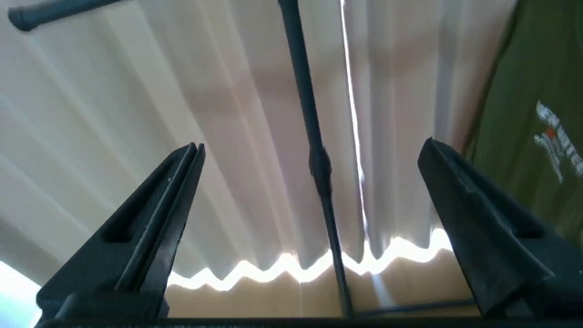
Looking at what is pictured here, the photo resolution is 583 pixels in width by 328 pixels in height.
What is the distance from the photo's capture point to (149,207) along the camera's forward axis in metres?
0.120

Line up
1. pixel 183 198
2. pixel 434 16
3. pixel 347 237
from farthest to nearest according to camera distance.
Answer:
pixel 347 237 > pixel 434 16 > pixel 183 198

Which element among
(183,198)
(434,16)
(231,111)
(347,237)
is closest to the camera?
(183,198)

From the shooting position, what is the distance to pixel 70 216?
1.040m

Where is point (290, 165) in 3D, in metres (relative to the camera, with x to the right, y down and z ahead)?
(0.011, 0.008, 0.865)

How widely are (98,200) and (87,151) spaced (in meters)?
0.217

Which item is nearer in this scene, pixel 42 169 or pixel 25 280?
pixel 42 169

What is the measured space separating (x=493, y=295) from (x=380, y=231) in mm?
998

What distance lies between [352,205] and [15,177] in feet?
3.448

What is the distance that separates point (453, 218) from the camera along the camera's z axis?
0.442 ft

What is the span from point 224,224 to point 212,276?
32.4 cm

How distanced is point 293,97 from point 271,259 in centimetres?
73.0

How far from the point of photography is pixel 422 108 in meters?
0.748

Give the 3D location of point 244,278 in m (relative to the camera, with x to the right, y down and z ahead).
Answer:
(-0.176, 0.491, 1.268)

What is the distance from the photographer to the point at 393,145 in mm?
829

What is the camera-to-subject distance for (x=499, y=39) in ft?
2.161

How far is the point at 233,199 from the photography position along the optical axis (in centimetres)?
96.4

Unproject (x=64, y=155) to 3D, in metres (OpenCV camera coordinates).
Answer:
(-0.633, -0.020, 0.854)

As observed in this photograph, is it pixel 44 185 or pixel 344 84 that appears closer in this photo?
pixel 344 84

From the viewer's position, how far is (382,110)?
75.2cm

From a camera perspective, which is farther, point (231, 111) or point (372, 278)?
point (372, 278)

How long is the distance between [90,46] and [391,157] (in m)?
0.791

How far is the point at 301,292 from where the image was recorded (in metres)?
1.164
